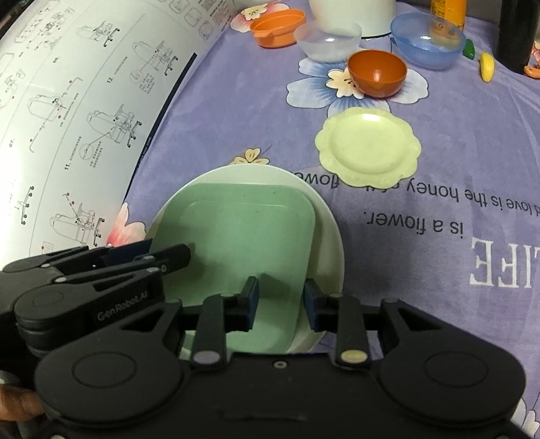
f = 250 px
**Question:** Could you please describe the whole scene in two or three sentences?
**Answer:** A black gripper reaches over a purple cloth printed with flowers and lettering, where a dull green dish rests on a round white plate. Beyond them are a pale yellow plate with a scalloped edge and several small bowls in orange, brown, clear and blue. A white surface printed with line drawings of equipment is on the left.

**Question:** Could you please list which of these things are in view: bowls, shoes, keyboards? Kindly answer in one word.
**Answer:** Bowls

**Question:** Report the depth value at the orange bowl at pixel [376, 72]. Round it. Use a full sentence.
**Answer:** The estimated depth of the orange bowl at pixel [376, 72] from the camera is 23 centimeters.

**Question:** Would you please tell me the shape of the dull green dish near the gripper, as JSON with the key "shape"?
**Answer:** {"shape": "rounded rectangle"}

